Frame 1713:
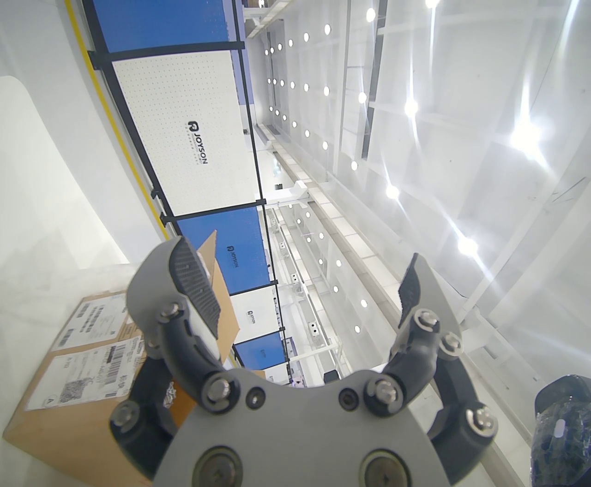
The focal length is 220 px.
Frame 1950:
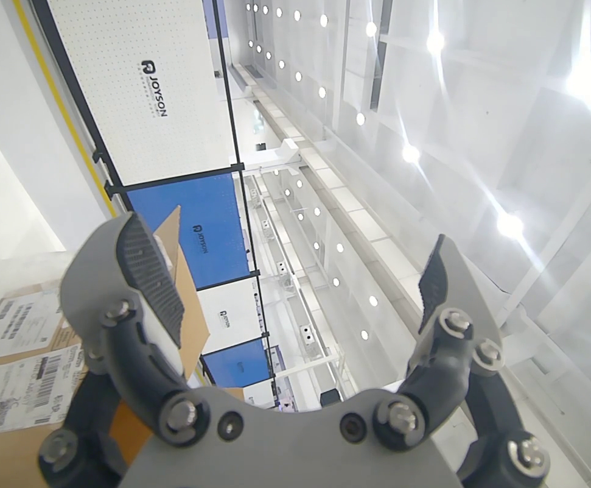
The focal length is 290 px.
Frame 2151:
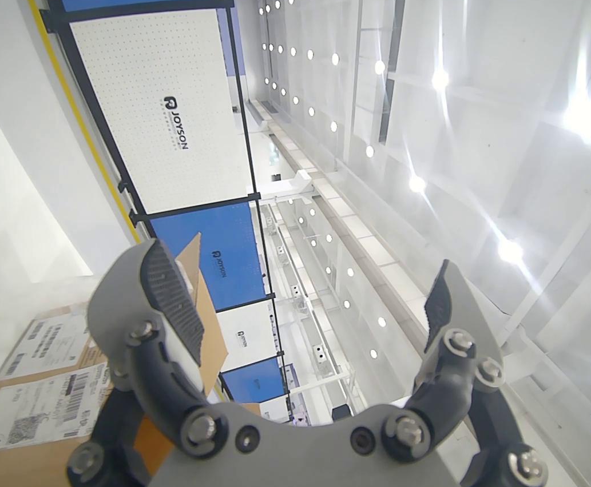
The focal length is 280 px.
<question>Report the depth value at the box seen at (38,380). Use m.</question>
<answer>The depth is 0.28 m.</answer>
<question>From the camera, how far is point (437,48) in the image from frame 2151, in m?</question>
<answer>About 4.64 m.</answer>
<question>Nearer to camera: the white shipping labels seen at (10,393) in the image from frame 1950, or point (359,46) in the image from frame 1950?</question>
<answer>The white shipping labels seen at (10,393) in the image from frame 1950 is closest.</answer>
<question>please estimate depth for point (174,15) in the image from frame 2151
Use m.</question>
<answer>Somewhere near 1.77 m.</answer>
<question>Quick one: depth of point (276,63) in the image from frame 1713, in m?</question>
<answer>Its depth is about 8.85 m.</answer>
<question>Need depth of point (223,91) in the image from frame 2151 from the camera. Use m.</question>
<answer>Close to 2.13 m.</answer>
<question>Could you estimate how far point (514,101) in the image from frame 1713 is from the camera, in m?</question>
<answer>3.00 m.</answer>
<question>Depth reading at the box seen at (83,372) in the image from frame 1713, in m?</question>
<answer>Depth: 0.24 m.</answer>
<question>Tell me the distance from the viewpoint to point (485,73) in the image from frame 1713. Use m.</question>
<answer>The camera is 3.26 m from point (485,73) in the image from frame 1713.</answer>
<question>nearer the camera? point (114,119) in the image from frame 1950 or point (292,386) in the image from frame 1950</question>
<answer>Looks like point (114,119) in the image from frame 1950.</answer>
